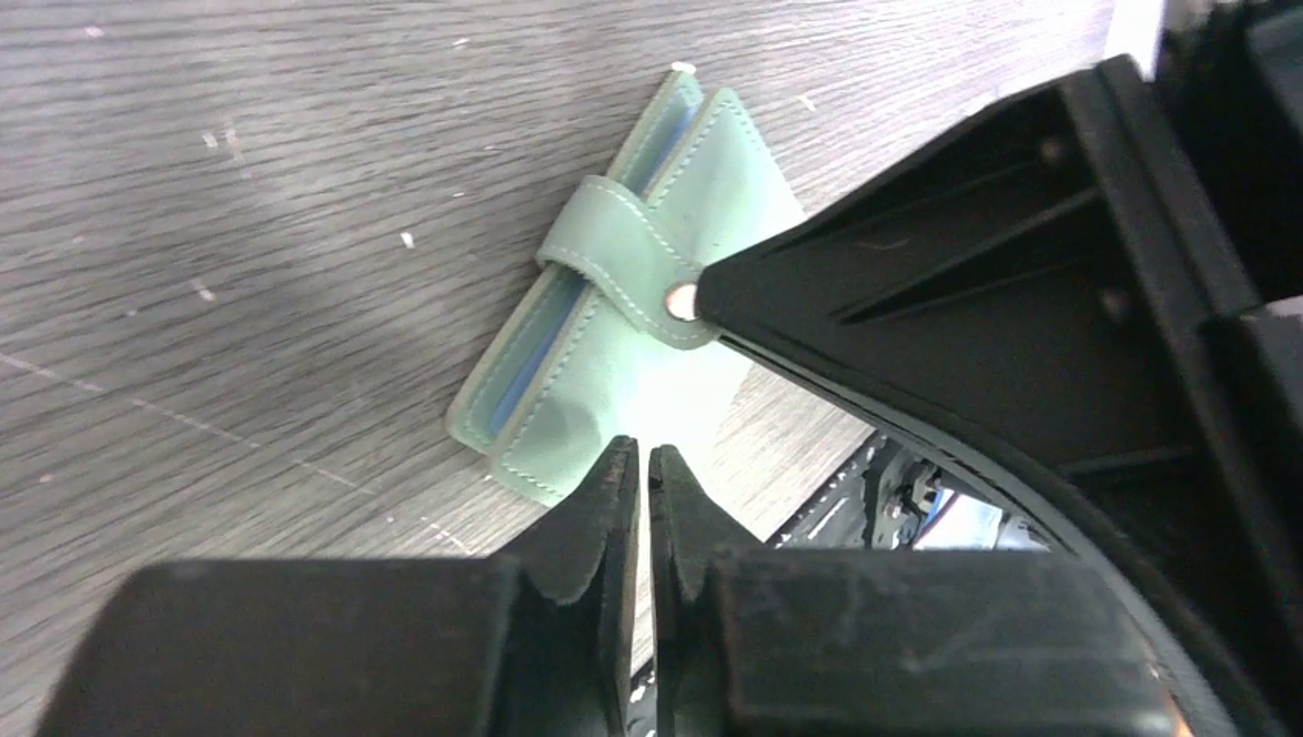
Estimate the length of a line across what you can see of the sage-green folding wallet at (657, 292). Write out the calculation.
Real size ≈ 10.2 cm
Edge pixels: (540, 501), (753, 124)
Size in pixels = √((753 − 540)² + (501 − 124)²) = 433 px
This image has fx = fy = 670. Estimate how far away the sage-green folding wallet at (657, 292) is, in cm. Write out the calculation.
Depth = focal length × real size / size in pixels = 670 × 10.2 / 433 = 15.8 cm
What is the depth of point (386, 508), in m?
0.137
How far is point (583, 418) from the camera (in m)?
0.149
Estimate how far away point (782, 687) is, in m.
0.030
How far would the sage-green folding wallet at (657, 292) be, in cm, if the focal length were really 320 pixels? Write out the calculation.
Depth = focal length × real size / size in pixels = 320 × 10.2 / 433 = 7.5 cm
